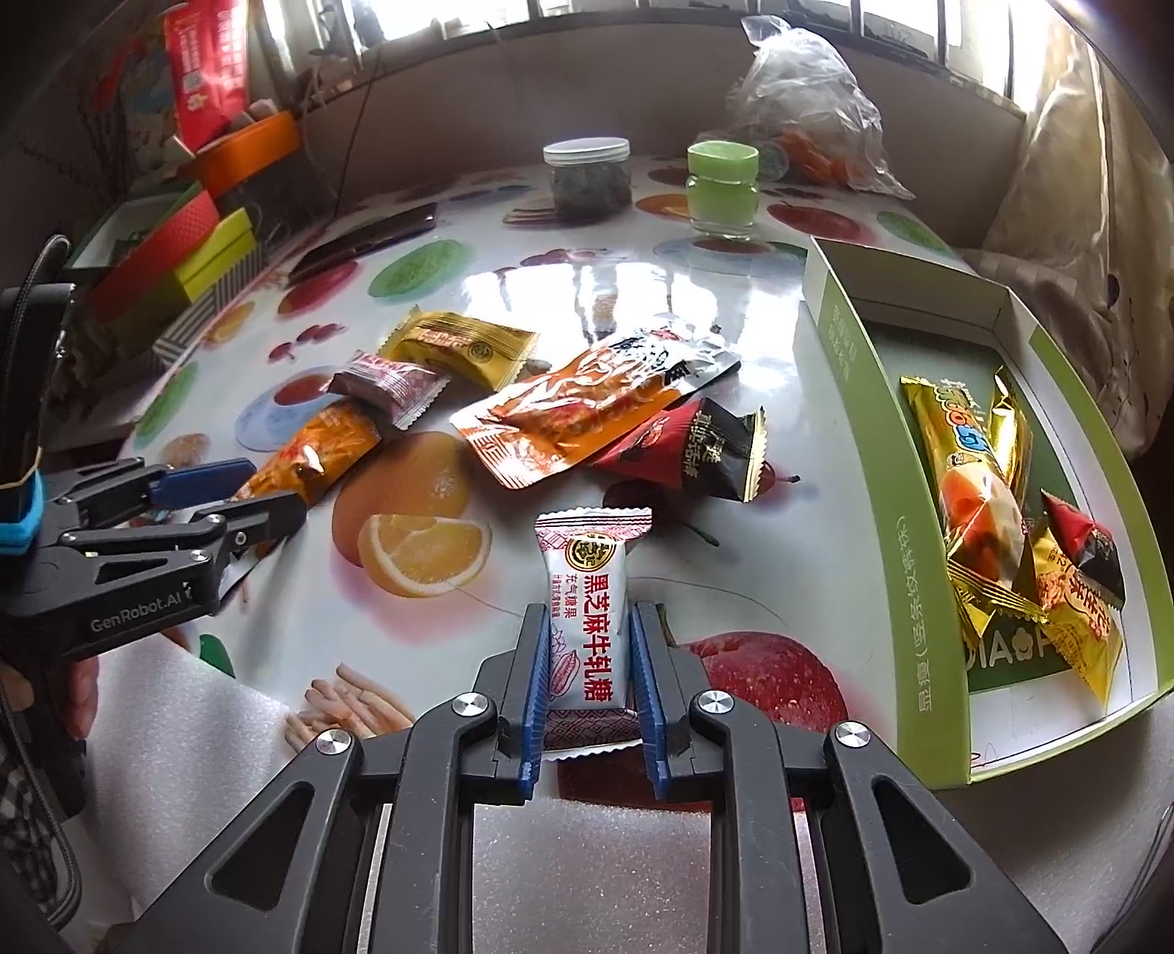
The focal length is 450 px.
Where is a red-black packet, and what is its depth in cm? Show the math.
Position in the image: (695, 448)
Endpoints: (674, 488), (690, 401)
Span in the image = √((690 - 674)² + (488 - 401)²) = 88 px
Physical span ≈ 2.7 cm
Depth = focal length · physical span / span in the image = 450 · 2.7 / 88 = 13.8 cm
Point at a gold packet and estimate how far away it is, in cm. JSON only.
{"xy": [486, 352], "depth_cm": 19.2}
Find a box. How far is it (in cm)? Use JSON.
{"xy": [882, 343], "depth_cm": 18.3}
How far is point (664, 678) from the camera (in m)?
0.087
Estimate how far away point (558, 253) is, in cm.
27.2
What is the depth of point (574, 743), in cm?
10.0
